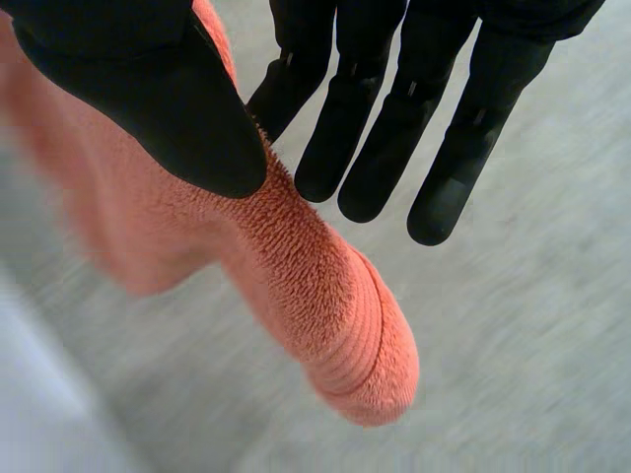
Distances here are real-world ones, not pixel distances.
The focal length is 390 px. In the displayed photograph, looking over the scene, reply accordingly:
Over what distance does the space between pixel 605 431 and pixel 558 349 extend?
0.111 m

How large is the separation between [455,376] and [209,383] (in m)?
0.328

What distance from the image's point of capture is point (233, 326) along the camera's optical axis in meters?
0.534

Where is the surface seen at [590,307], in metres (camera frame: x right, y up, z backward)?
(0.374, -0.101, -0.518)

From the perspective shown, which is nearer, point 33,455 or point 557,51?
point 33,455

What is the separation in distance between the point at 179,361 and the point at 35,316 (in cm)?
22.1

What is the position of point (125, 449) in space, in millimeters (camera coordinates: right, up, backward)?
(-248, -289, -513)

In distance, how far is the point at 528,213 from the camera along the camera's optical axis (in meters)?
0.543

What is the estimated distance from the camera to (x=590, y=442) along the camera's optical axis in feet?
1.606

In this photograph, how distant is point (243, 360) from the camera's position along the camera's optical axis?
52.6 centimetres

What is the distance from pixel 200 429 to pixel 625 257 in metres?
0.621

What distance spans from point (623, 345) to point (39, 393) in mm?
766

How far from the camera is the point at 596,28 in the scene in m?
0.588

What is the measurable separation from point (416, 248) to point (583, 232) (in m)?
0.233

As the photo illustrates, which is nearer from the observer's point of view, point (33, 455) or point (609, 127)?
point (33, 455)

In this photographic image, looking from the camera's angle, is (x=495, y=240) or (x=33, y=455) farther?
(x=495, y=240)

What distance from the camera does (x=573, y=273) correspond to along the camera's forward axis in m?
0.526

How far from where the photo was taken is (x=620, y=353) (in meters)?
0.506

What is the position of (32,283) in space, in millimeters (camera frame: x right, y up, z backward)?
(-405, -72, -557)

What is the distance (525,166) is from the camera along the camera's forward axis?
0.555 meters

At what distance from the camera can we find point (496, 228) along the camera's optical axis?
21.33 inches
